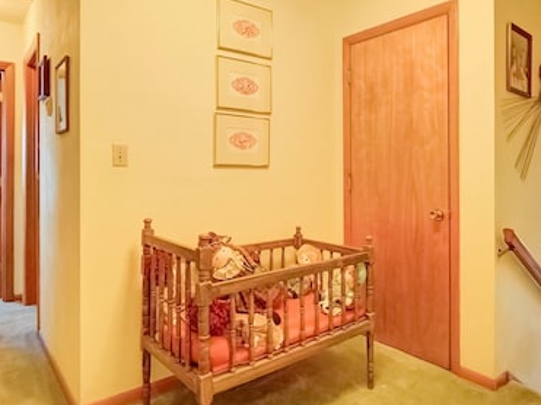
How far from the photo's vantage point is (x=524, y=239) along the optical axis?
7.83ft

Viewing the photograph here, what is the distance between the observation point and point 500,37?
207 cm

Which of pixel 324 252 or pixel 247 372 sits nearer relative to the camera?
pixel 247 372

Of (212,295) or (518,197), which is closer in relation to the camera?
(212,295)

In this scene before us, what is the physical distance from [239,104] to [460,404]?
1.99m

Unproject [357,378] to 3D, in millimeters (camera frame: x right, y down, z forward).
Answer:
(502, 970, 2371)

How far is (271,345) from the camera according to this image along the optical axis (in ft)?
6.18

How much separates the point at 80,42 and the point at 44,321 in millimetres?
1860

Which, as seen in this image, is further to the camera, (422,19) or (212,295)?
(422,19)

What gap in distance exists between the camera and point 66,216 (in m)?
2.34

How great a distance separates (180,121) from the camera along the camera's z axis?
2.33 meters

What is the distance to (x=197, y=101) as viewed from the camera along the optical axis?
2371 mm

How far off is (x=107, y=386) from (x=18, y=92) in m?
2.95

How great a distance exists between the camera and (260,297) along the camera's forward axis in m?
2.17

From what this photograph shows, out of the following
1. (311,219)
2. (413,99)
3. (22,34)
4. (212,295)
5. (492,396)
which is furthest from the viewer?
(22,34)

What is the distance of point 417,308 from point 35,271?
3.13 m

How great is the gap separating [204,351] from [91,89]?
1.31m

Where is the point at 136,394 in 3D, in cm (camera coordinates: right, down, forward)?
(-64, 94, 229)

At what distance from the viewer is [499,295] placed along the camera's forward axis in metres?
2.17

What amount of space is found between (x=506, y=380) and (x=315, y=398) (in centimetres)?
106

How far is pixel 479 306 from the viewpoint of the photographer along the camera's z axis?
2.21 m

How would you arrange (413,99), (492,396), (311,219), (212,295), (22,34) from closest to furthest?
(212,295), (492,396), (413,99), (311,219), (22,34)

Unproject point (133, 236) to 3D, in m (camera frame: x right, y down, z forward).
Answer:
(-0.66, 0.16, 2.24)
